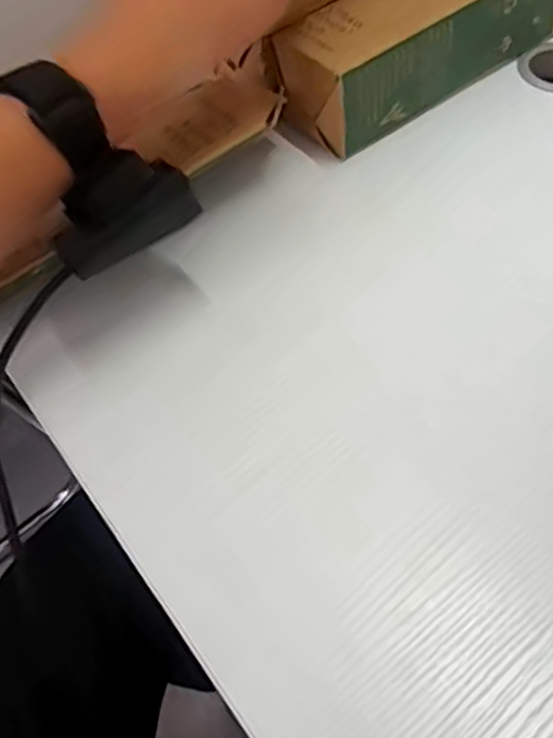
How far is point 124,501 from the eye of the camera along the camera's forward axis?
408mm

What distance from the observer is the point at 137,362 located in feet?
1.338

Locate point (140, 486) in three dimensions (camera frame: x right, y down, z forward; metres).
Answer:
(-0.076, 0.066, 0.413)

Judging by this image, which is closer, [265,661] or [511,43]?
[265,661]

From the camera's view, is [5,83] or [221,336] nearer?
[5,83]

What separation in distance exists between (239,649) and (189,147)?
28.0 centimetres

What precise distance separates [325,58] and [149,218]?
0.159 m

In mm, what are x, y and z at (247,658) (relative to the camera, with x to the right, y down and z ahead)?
(-15, 157, 401)

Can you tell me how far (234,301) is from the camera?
41.9 centimetres

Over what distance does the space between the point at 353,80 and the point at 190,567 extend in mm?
299

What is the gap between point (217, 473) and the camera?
0.423m

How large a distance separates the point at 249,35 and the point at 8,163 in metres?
0.148

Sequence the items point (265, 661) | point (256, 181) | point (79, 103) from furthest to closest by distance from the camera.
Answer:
point (256, 181) → point (265, 661) → point (79, 103)

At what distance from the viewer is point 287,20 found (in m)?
0.429

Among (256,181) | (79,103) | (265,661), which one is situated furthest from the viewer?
(256,181)

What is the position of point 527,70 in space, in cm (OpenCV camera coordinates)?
(18.5, -22.0, 50.0)

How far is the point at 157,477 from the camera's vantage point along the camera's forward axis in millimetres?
416

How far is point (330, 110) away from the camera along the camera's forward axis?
0.422 metres

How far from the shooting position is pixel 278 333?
1.398 feet

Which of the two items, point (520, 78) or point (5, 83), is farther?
point (520, 78)

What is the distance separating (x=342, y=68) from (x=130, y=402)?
23.1cm

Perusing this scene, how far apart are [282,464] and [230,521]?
0.044 metres

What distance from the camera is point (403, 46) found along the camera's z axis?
1.376 feet
